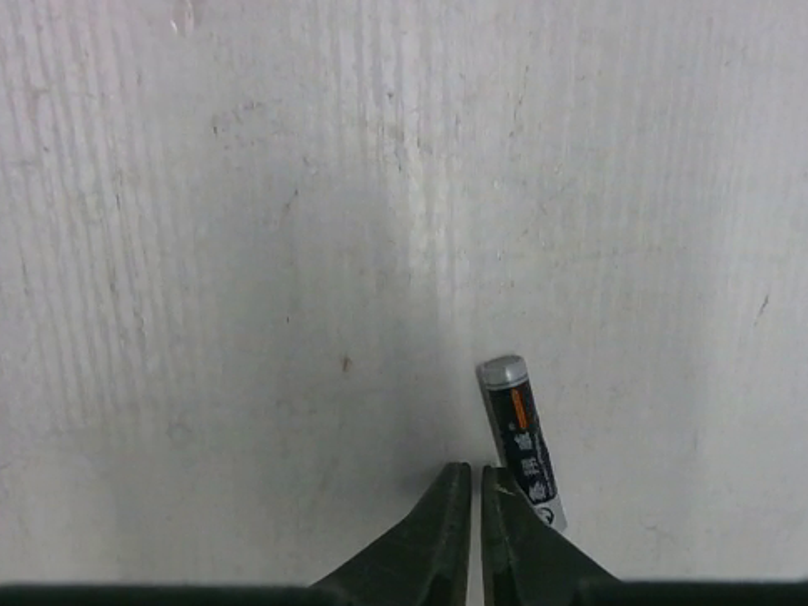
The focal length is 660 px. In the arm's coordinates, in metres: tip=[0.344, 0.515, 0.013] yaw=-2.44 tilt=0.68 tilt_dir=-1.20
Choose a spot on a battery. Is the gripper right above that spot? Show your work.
Battery: pixel (501, 376)
Going straight down, the gripper lands at: (471, 478)
Gap right in the picture ≈ 0.005 m
Gap up in the picture ≈ 0.025 m
Picture right, in the arm's axes = (cos(yaw), sin(yaw)) = (cos(-2.44), sin(-2.44)) = (-0.764, -0.645)
Picture up, in the arm's axes = (-sin(yaw), cos(yaw)) = (0.645, -0.764)
Move = gap right × picture right + gap up × picture up = 0.005 × (-0.764, -0.645) + 0.025 × (0.645, -0.764) = (0.012, -0.022) m
New position = tip + move = (0.344, 0.515) + (0.012, -0.022) = (0.356, 0.493) m
Length of the move = √(0.012² + (-0.022)²) = 0.025 m
Lined up (within 0.02 m)? 0.025 ≥ 0.02, so no
